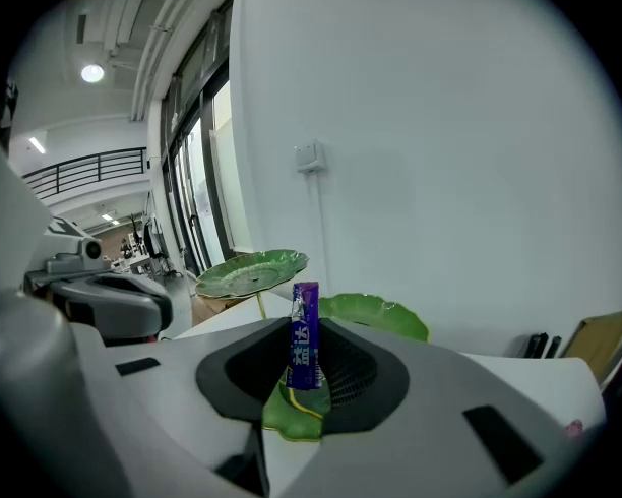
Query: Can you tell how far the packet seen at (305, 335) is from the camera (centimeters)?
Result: From the viewpoint of this photo, the packet seen at (305, 335) is 9.9 cm away.
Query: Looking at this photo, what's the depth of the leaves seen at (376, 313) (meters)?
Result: The camera sees the leaves seen at (376, 313) at a depth of 0.233 m.
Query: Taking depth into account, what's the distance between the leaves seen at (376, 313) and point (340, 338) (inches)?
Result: The leaves seen at (376, 313) and point (340, 338) sit about 7.3 in from each other.
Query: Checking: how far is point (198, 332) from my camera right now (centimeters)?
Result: Point (198, 332) is at a depth of 43.2 cm.
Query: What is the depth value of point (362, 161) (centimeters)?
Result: In camera coordinates, point (362, 161) has a depth of 37.6 cm.
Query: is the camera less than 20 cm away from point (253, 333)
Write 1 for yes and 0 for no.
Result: 1
